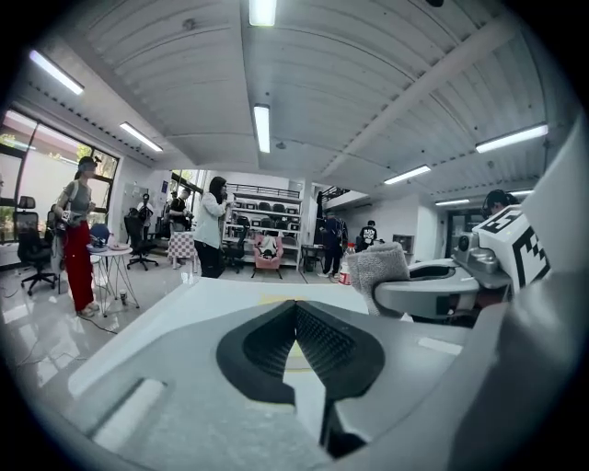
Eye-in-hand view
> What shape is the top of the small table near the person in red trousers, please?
It is round.
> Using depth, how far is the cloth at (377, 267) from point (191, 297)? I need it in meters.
0.53 m
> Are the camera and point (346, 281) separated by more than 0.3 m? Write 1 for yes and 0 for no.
1
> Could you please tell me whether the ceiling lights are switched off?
No, they are on.
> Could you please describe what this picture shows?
A wide-angle view from a gripper with dark, textured fingers shows a white table, a grey cloth held up by another device, and several people standing in a bright workshop with chairs and shelves.
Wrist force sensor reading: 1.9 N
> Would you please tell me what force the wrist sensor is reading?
1.9 N
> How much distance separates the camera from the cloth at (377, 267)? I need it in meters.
0.13 m
